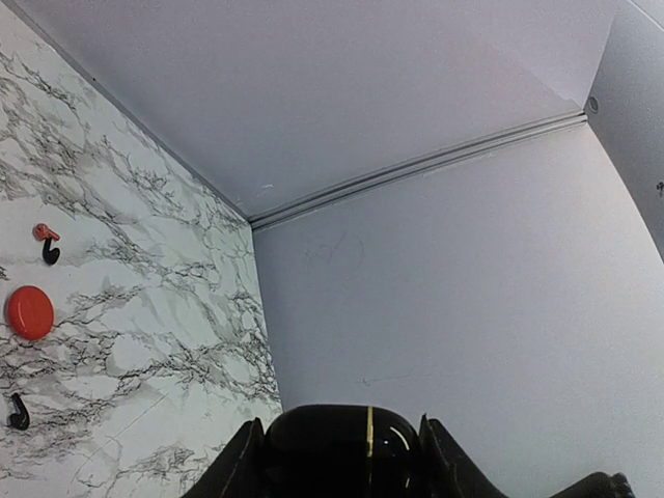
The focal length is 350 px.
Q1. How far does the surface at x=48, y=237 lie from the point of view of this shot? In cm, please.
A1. 27.4 centimetres.

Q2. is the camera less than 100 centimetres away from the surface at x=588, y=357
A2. Yes.

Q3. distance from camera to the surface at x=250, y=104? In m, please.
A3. 0.558 metres.

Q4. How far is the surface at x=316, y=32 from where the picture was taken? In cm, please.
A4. 46.3 centimetres.

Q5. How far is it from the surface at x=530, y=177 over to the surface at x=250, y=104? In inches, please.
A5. 25.6 inches.

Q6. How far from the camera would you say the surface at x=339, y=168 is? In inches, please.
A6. 31.2 inches.

